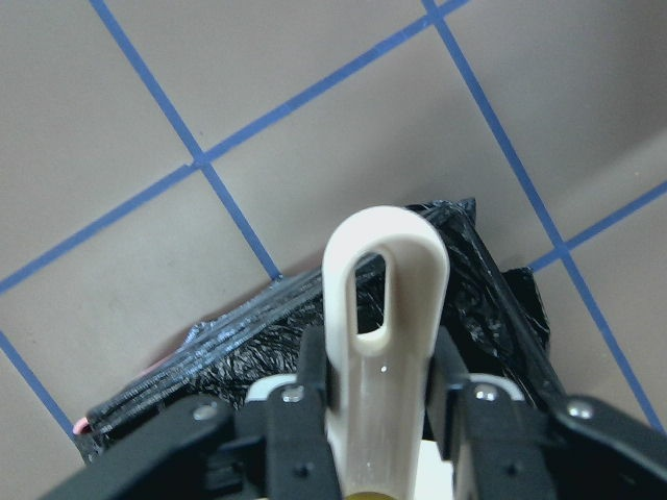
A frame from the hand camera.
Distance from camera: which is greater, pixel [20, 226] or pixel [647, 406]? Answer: Ranking pixel [20, 226] and pixel [647, 406] by depth, the farther comes out as pixel [647, 406].
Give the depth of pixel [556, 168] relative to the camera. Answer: Relative to the camera, pixel [556, 168] sits at a depth of 446mm.
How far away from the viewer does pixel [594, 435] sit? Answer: Pixel [594, 435] lies at roughly 95mm from the camera.
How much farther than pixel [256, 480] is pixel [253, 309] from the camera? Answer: The additional distance from the camera to pixel [253, 309], beyond pixel [256, 480], is 290mm.
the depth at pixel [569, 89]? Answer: Seen from the camera, pixel [569, 89] lies at a depth of 439mm.
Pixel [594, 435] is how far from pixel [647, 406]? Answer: The actual distance between pixel [647, 406] and pixel [594, 435] is close to 493mm.
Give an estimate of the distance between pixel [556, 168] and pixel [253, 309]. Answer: A string stretched from pixel [556, 168] to pixel [253, 309] would measure 303mm.
